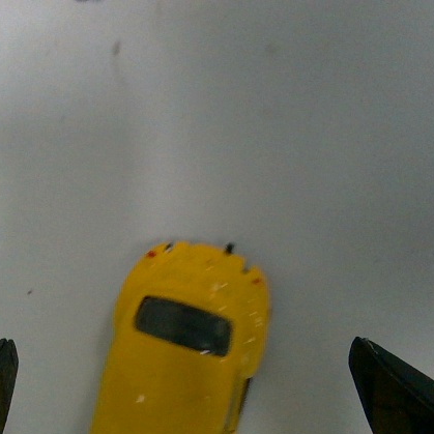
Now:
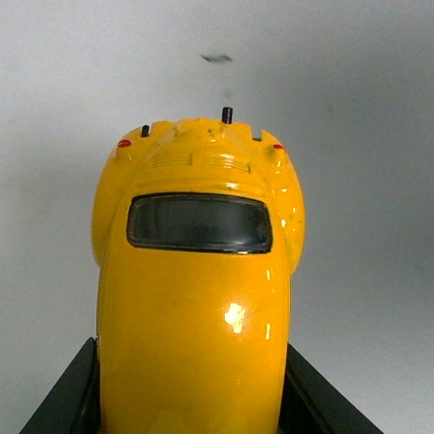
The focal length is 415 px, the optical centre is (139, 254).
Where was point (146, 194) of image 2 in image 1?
moved
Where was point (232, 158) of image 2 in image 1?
moved
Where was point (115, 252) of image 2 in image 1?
moved
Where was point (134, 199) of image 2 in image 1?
moved
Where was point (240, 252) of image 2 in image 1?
moved
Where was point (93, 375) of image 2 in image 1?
on the gripper
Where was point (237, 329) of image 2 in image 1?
moved
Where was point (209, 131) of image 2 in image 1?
moved
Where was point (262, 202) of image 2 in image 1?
moved
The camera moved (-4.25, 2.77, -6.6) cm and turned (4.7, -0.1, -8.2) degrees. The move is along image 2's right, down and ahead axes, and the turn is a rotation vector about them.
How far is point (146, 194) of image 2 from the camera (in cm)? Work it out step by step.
In image 1: it moved, so can't triangulate
Depth ~ 8.1 cm
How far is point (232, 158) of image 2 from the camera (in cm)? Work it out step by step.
In image 1: it moved, so can't triangulate
Depth ~ 8.2 cm
